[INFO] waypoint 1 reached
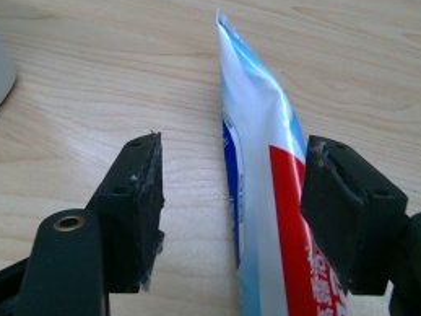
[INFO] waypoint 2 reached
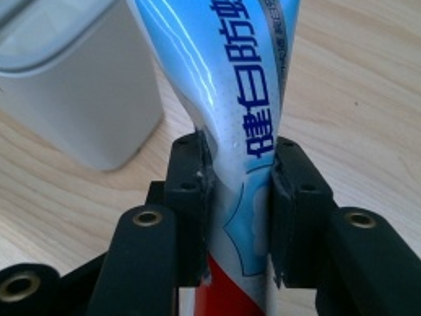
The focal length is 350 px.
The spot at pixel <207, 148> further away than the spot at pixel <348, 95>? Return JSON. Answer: {"answer": false}
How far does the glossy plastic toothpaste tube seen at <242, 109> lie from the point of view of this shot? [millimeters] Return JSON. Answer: {"answer_mm": 84}
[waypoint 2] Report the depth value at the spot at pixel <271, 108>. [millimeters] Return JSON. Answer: {"answer_mm": 86}
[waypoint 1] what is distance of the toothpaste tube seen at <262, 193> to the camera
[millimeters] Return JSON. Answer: {"answer_mm": 142}
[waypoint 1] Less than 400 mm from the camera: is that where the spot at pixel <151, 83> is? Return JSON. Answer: {"answer": true}
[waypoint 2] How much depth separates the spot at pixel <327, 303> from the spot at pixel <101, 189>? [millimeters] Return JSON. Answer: {"answer_mm": 153}
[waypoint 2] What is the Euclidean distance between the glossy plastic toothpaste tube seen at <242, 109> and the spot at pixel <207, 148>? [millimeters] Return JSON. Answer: {"answer_mm": 13}
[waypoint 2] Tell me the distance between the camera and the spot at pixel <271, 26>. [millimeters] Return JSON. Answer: {"answer_mm": 85}
